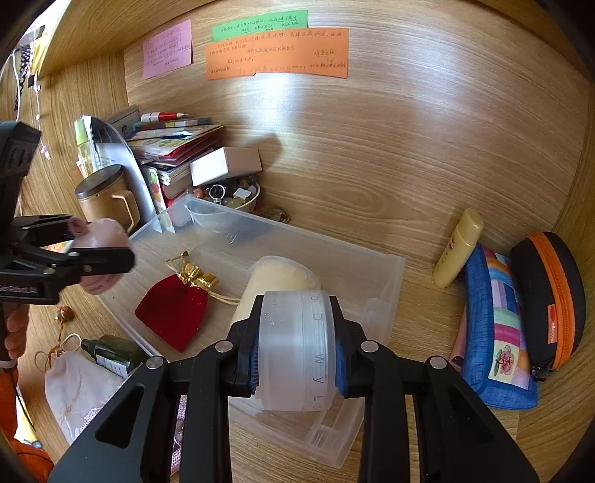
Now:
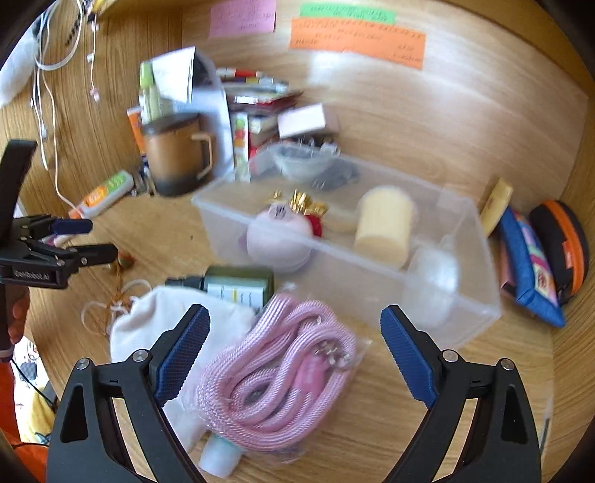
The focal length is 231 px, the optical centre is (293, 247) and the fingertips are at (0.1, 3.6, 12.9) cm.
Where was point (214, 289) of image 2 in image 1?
[99, 359]
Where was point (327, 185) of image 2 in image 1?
[240, 237]
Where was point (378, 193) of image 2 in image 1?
[263, 265]
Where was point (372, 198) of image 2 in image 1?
[257, 270]
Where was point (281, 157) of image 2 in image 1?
[191, 211]
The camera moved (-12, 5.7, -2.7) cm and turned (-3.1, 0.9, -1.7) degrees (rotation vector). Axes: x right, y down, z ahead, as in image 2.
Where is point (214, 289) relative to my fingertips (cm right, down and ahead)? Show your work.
Same point in image 1: (99, 359)
Lens distortion: too large to triangulate
Estimated depth ≈ 16.3 cm
Right of the camera ≈ -5.9 cm
Down from the camera ≈ 3.2 cm
Offset = (right, down, depth) − fingertips = (-5.9, 3.2, 16.3) − (0.1, 3.6, 12.9) = (-6.0, -0.4, 3.4) cm
Between the fingers? no
